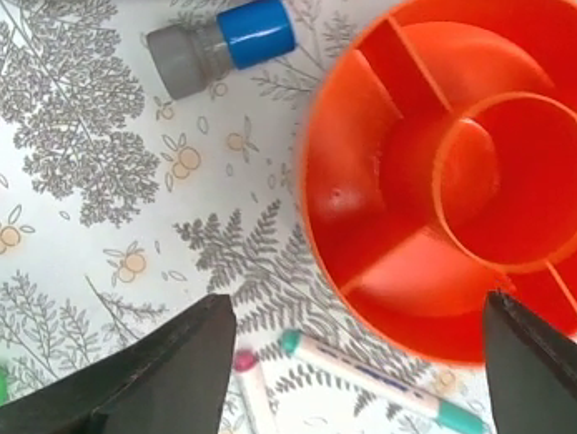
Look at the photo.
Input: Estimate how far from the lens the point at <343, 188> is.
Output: Around 11.3 inches.
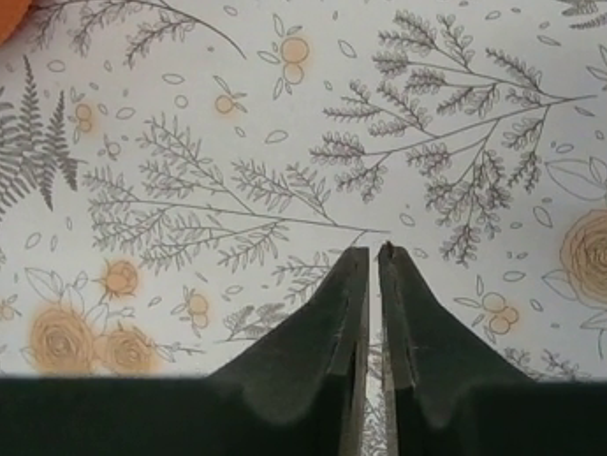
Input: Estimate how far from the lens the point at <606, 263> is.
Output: Around 10.4 inches.
